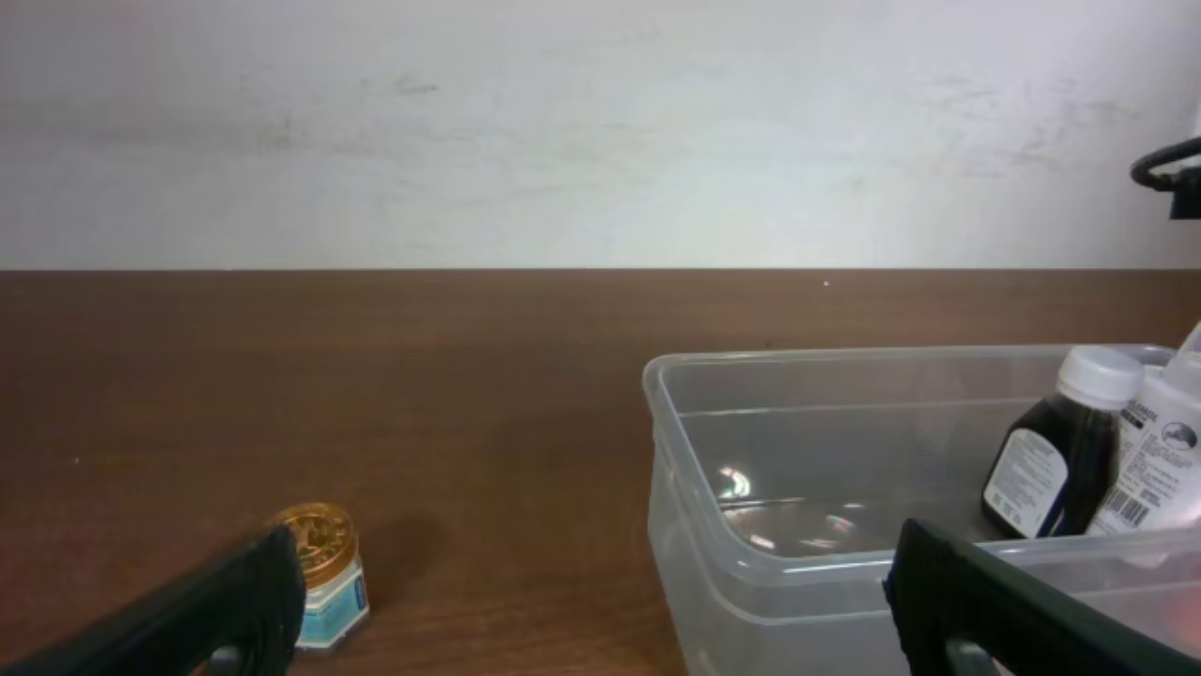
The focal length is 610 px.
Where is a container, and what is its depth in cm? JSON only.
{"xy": [819, 444], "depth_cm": 33.2}
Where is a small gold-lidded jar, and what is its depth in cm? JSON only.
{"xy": [319, 524], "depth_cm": 24.9}
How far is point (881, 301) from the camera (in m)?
0.628
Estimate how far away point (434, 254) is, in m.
0.603
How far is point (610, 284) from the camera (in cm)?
60.9
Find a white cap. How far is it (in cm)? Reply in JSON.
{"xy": [1098, 372], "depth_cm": 28.7}
